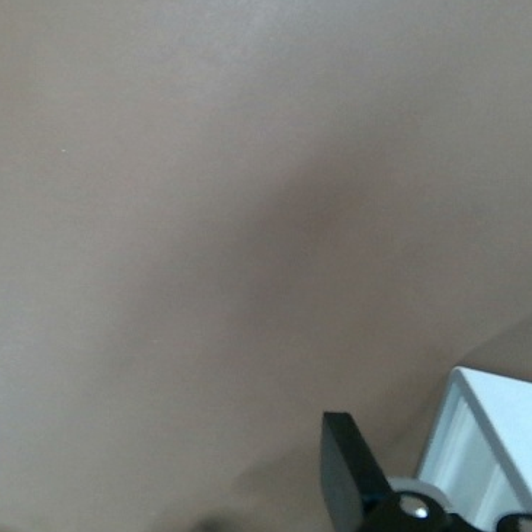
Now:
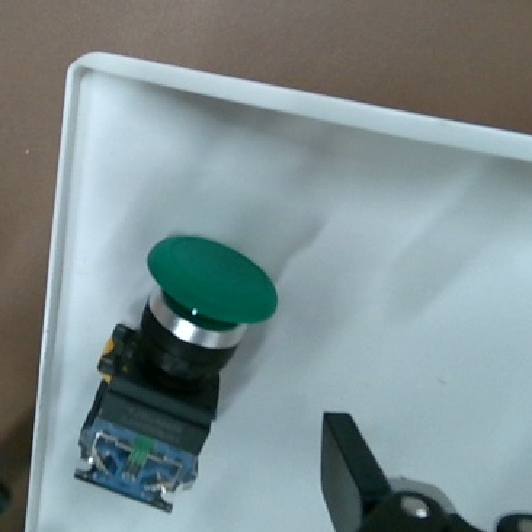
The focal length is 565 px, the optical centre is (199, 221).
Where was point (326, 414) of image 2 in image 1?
on the gripper
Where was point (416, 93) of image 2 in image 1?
[374, 337]
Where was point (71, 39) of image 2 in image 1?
[187, 290]
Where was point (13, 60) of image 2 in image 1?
[154, 296]
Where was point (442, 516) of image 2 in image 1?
on the gripper
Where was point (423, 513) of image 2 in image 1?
on the gripper
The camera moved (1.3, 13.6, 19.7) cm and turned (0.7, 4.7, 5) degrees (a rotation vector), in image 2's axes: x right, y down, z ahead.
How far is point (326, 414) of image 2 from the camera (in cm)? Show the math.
Match in image 1: it moves with the camera, so can't triangulate
Depth by eye ≈ 14.0 cm
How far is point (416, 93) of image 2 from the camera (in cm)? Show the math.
Match in image 1: (374, 337)
Lens distortion: small
Corrected for the turn = (374, 337) rotated by (-0.7, -4.7, -5) degrees = (334, 328)
Parallax in y = 328 − 93 = 235 px
Pixels from centre = 328 − 221 = 107 px
Depth = (focal length × move down − pixels from centre × move ahead) / parallax = (565 × 13.6 − 107 × 19.7) / 235 = (7684 − 2107.9) / 235 = 5576.1 / 235 = 23.7 cm
